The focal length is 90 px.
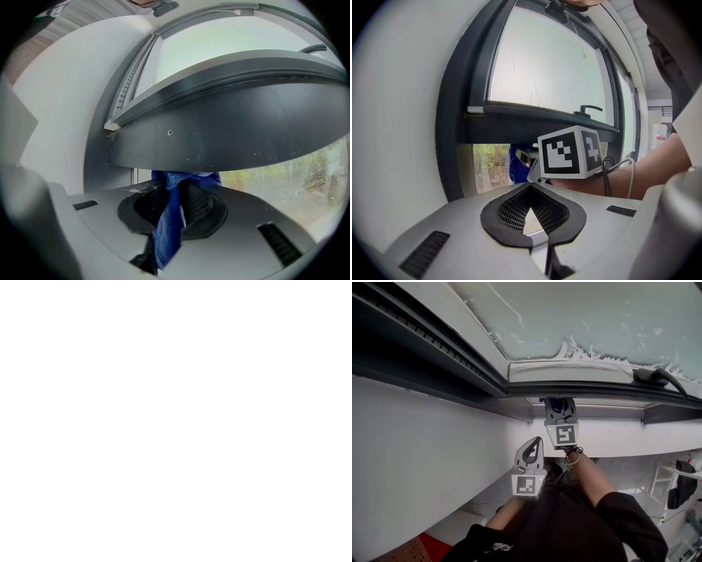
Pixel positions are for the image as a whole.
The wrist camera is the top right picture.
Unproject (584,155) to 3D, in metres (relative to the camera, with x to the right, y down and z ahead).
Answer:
(0.065, 0.017, 0.086)

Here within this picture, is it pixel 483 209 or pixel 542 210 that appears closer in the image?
pixel 483 209

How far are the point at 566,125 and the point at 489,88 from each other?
0.252m

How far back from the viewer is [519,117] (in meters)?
0.207

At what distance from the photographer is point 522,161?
20.0cm

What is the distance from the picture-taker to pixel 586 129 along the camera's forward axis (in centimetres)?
9.9

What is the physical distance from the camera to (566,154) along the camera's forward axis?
9.7 cm

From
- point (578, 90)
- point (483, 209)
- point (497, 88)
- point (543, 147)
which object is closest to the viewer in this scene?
point (483, 209)

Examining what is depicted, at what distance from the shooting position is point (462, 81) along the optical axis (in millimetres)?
124

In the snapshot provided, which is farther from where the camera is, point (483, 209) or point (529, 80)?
point (529, 80)

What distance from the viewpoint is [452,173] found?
13.0cm

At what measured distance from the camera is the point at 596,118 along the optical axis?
1.424 feet

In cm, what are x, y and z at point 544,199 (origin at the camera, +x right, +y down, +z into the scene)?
(1.8, 6.1, 7.6)

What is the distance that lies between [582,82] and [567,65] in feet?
0.402

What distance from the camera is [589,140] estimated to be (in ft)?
0.319

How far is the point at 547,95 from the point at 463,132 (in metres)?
0.298

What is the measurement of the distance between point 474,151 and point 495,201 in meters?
0.239
